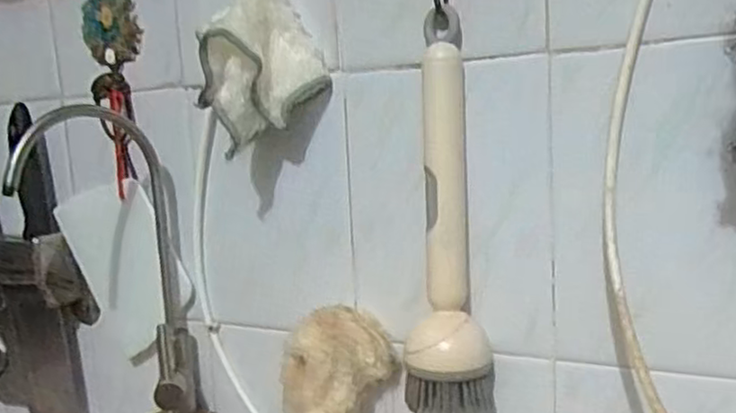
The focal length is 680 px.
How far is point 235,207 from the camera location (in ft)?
1.886

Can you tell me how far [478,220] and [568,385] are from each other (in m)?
0.126

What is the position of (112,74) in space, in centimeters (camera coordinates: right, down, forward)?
(-22.3, -11.5, 61.0)

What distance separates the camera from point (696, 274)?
1.330ft

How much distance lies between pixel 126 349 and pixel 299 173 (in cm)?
25.9

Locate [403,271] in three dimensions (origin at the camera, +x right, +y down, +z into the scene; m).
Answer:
(0.027, 0.048, 0.503)

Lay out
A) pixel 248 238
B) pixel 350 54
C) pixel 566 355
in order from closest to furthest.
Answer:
pixel 566 355 < pixel 350 54 < pixel 248 238

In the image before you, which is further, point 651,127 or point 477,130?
point 477,130

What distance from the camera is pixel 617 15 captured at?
405 millimetres

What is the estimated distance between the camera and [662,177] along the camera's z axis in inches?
16.02

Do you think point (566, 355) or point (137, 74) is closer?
point (566, 355)

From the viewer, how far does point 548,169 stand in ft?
1.451

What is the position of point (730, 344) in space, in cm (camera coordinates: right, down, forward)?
(21.6, 8.2, 40.1)

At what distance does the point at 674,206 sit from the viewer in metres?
0.406

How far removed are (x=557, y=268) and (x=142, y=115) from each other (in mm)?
380

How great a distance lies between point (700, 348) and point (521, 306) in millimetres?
113

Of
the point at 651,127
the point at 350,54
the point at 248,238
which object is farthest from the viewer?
the point at 248,238

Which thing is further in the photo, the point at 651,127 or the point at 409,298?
the point at 409,298

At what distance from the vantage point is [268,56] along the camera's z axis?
0.497 metres

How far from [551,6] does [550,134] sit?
7.9 centimetres

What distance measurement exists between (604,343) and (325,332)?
186 millimetres

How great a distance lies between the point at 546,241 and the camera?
447 millimetres

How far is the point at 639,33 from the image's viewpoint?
39.6 centimetres
